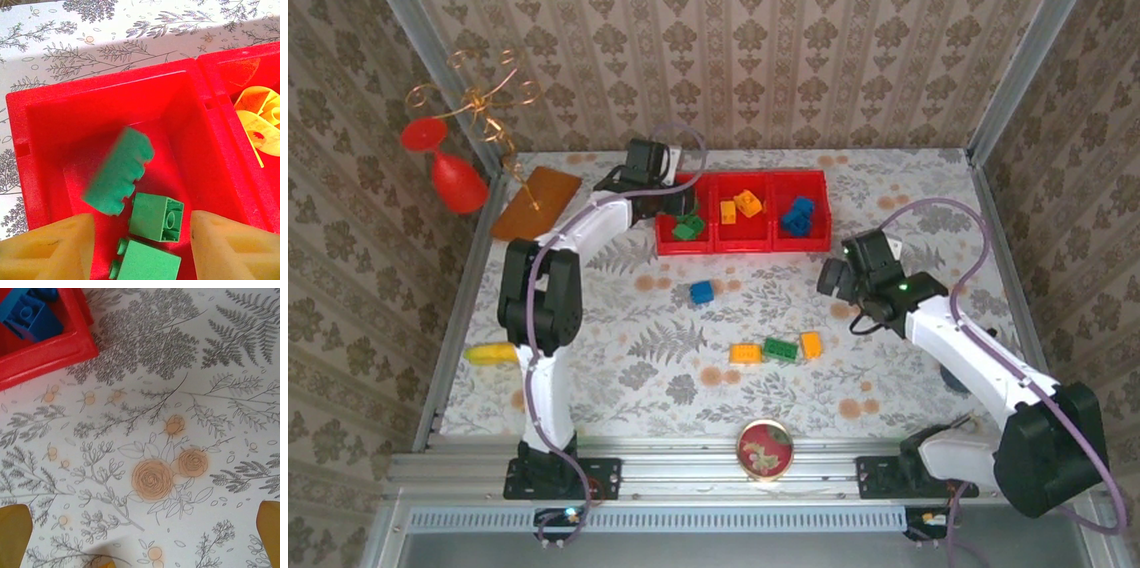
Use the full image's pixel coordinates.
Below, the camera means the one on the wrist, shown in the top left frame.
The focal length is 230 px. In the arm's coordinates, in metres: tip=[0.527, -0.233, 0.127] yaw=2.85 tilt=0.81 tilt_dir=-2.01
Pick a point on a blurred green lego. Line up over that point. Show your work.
Blurred green lego: pixel (119, 171)
Spot straight below the gripper: (125, 222)
Offset right in the image ≈ -0.007 m
Offset up in the image ≈ 0.034 m
Image right, in the arm's axes = (cos(yaw), sin(yaw)) = (cos(2.85), sin(2.85)) = (-0.958, 0.287)
Image up, in the arm's axes = (-sin(yaw), cos(yaw)) = (-0.287, -0.958)
Move = offset right × image right + offset up × image up = -0.007 × (-0.958, 0.287) + 0.034 × (-0.287, -0.958) = (-0.003, -0.035) m
Goal = tip + move = (0.527, -0.233) + (-0.003, -0.035) = (0.524, -0.268) m
Length of the move = √((-0.003)² + (-0.035)²) = 0.035 m
Lined up before moving (within 0.02 m)? 0.035 ≥ 0.02, so no
